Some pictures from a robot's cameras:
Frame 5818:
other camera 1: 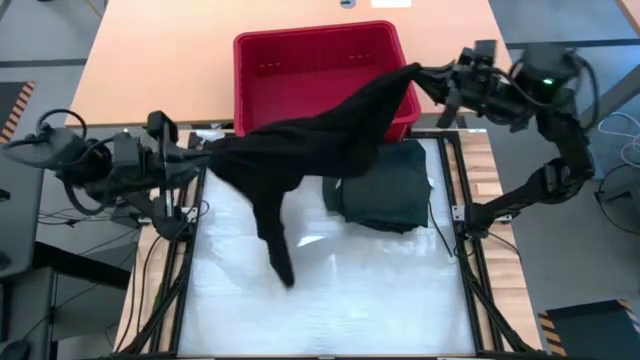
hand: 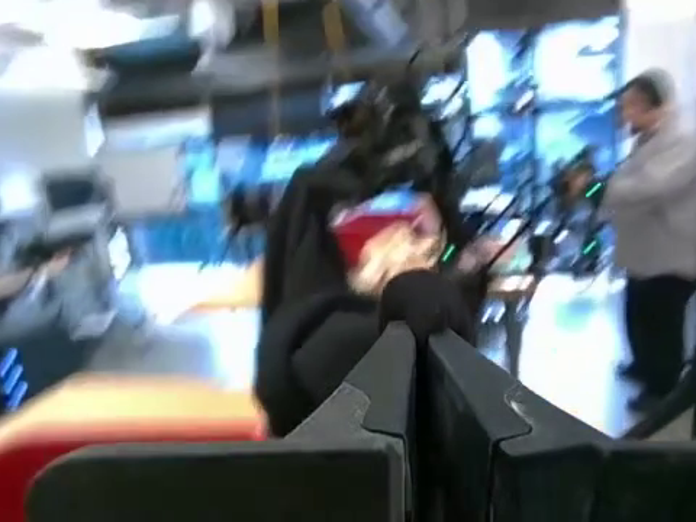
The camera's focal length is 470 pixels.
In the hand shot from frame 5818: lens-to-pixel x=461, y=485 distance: 7.2 cm
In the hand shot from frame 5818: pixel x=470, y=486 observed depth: 6.8 cm
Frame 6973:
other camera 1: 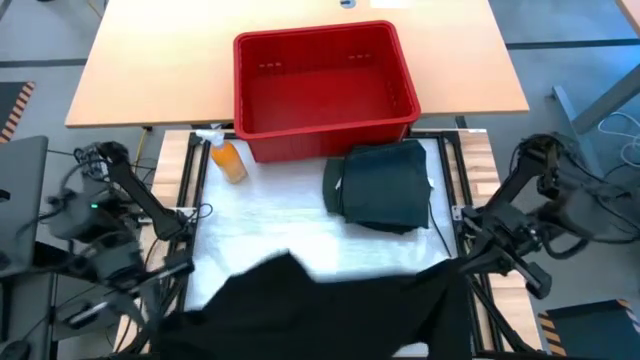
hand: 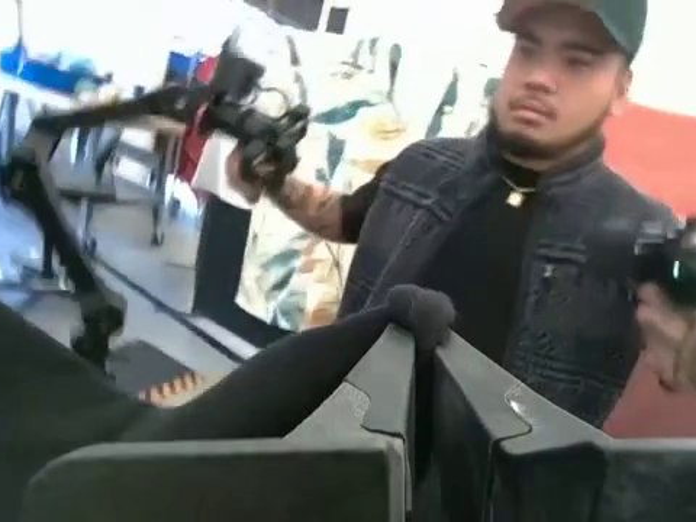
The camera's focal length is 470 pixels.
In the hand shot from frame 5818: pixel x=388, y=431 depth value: 6.0 cm
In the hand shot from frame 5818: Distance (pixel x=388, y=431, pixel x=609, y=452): 3.0 cm
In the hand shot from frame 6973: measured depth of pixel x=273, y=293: 246.6 cm
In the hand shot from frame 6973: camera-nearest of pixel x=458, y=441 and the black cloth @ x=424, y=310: pixel x=458, y=441
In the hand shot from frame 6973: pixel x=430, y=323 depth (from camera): 9.9 cm
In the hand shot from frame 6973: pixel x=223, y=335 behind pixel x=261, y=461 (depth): 263.9 cm
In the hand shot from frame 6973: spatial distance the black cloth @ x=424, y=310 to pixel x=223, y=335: 269.9 cm
